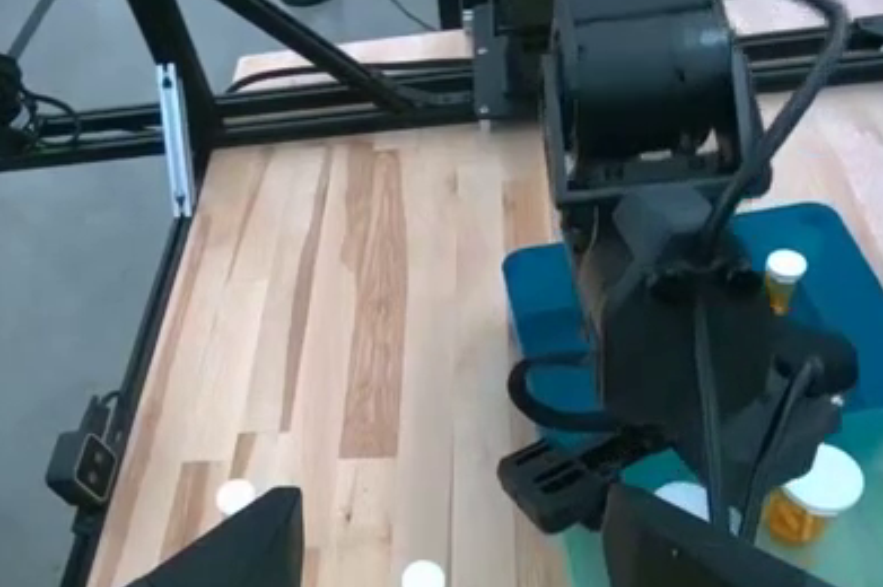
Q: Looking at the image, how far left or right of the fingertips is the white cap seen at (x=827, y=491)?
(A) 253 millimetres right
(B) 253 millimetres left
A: (A)
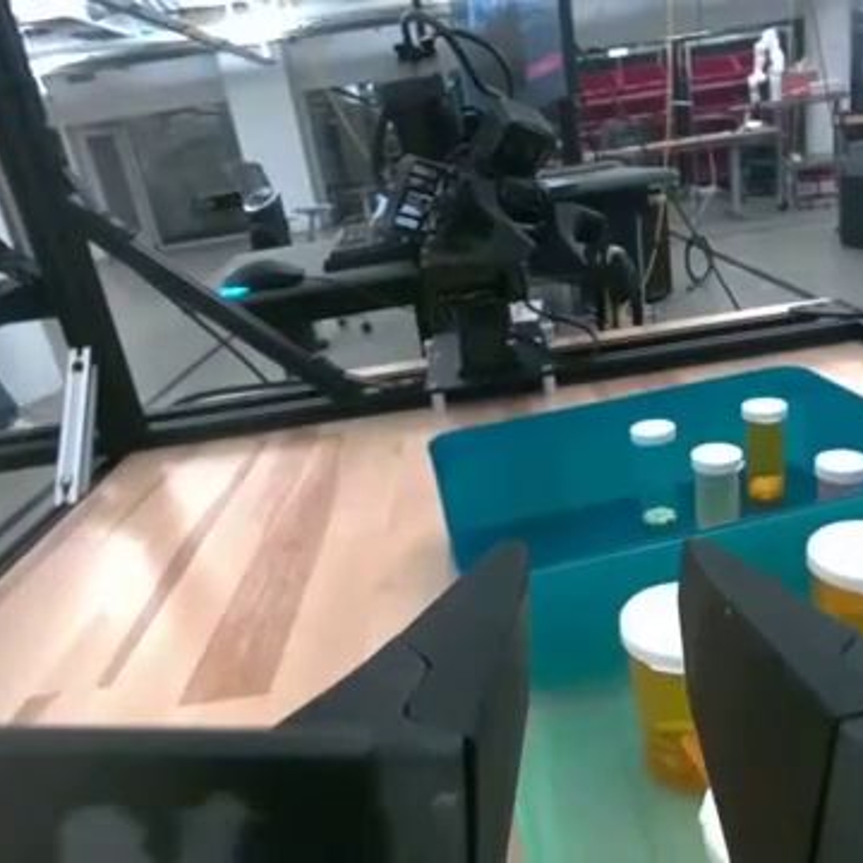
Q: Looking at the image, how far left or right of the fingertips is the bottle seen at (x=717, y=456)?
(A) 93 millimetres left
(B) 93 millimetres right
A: (B)
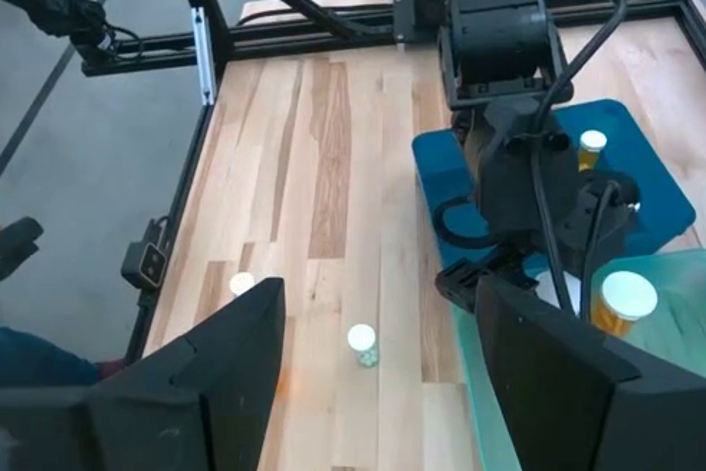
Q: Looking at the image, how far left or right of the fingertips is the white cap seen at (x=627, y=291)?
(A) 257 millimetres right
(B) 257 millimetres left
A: (A)
